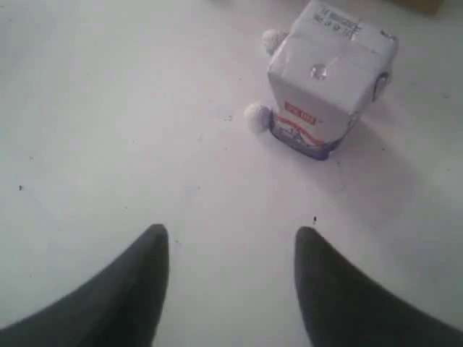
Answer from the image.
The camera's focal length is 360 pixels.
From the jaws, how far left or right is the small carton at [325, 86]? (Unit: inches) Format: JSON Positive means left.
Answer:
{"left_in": -1.6}
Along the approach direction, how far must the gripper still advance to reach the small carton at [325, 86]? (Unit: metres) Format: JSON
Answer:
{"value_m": 0.046}
